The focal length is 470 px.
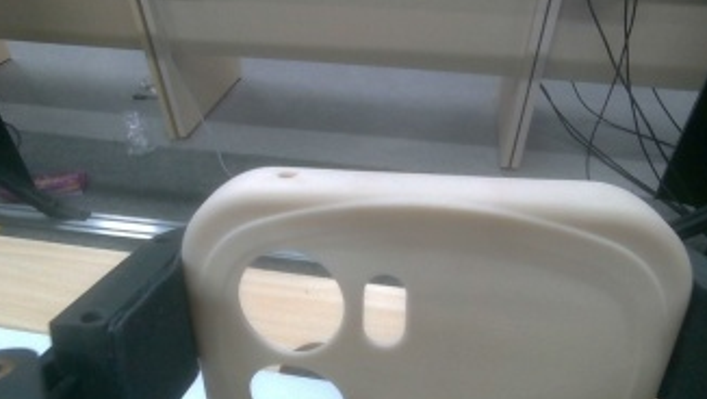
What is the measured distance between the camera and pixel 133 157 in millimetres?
1668

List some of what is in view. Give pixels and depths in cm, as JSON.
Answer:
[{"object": "beige phone case", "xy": [512, 313], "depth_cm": 7.3}]

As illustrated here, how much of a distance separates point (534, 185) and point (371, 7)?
1416mm

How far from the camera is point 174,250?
0.083 metres

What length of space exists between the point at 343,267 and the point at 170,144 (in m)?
1.791

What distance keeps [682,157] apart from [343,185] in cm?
131.4

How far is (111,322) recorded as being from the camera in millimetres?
64

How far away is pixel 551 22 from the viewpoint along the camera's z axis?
1.270 m

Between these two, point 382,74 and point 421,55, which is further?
point 382,74

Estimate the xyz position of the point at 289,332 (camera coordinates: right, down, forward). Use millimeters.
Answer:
(-45, 95, 334)

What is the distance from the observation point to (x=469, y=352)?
0.250 feet

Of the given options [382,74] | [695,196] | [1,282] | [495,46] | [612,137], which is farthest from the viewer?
[382,74]

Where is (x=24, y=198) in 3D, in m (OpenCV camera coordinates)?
(-0.914, -0.002, 1.327)

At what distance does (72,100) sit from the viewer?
1.993 m

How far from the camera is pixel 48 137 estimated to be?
5.808ft

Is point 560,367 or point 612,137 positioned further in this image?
point 612,137

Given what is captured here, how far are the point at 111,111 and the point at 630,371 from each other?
2.136m

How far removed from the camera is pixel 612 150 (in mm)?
1660
